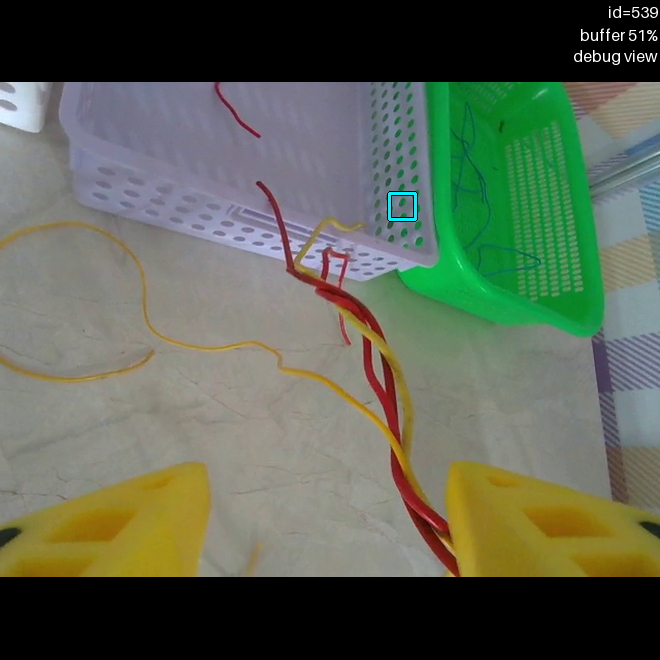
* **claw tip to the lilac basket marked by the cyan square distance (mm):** 309
